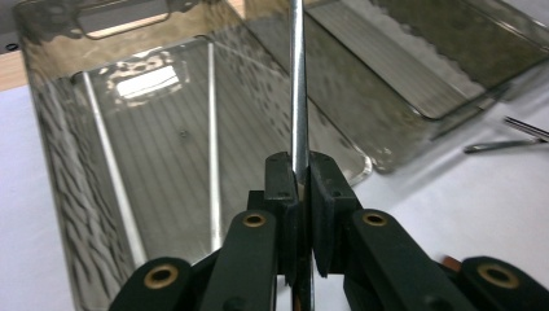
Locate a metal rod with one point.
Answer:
(298,78)

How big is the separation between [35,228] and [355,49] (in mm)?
350

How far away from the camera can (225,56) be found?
11.68 inches

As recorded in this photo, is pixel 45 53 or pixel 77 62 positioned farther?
pixel 77 62

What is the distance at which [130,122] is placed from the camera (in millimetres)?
256

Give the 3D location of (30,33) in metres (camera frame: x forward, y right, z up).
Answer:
(0.225, -0.197, 0.099)

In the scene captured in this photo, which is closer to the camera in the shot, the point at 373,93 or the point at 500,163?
the point at 373,93

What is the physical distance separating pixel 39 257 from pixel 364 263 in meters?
0.23

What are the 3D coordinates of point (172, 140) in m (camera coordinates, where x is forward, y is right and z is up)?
(0.248, -0.089, 0.014)

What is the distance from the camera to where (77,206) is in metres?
0.15

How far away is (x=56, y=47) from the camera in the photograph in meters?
0.26

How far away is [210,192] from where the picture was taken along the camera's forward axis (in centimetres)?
22.3

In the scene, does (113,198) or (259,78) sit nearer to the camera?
(113,198)

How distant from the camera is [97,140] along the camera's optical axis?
24.3 centimetres

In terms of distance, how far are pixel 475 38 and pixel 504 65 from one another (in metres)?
0.04

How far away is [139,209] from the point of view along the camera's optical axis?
21.2cm

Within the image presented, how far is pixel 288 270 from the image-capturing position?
78mm

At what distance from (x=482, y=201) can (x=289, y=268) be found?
0.23m
